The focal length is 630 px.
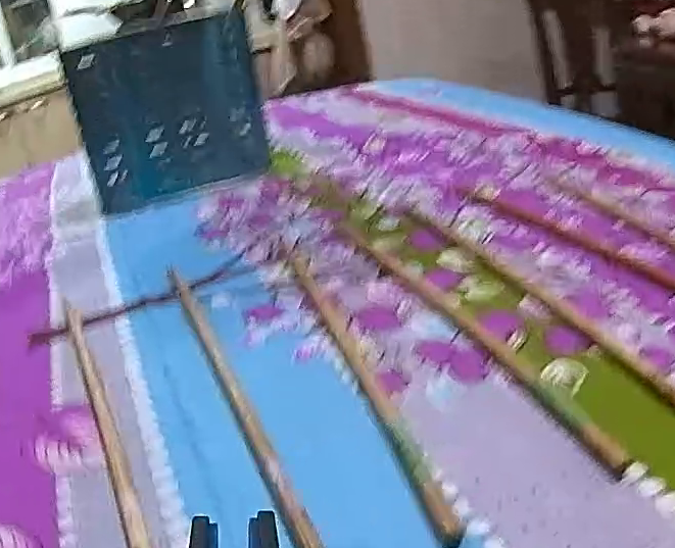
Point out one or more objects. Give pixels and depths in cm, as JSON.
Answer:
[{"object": "blue holder", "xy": [164, 122], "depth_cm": 47.1}]

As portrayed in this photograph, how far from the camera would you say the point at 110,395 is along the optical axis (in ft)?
0.823

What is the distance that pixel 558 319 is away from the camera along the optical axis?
0.265 meters

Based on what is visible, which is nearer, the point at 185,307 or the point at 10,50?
the point at 185,307

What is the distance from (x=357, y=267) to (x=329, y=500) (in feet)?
0.547

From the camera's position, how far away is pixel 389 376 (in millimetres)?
241

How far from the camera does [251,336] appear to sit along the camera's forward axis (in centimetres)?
28.1

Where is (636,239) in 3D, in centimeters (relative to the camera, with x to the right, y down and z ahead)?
(17.2, -2.5, 33.3)

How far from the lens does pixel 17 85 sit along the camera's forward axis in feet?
9.609

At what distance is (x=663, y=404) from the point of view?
8.08 inches

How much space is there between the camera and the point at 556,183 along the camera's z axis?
0.423 m

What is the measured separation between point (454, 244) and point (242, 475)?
19.5 centimetres

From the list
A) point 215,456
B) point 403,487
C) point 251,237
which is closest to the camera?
point 403,487

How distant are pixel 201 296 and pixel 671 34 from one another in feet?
4.442

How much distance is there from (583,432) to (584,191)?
0.251 meters

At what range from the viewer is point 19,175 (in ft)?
2.456

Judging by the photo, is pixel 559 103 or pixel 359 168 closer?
pixel 359 168

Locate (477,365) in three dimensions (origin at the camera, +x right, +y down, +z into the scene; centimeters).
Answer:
(5.5, 3.4, 24.1)
